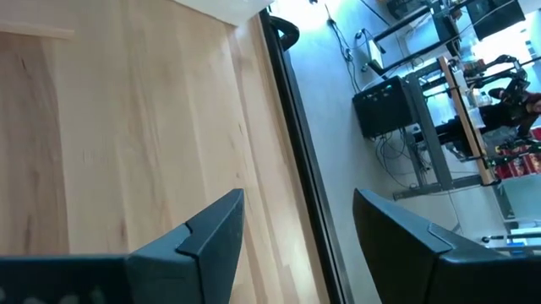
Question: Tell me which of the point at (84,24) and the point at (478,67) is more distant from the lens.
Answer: the point at (478,67)

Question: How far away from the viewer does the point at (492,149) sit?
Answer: 286.4 centimeters

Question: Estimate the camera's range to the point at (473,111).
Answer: 273.0 centimeters

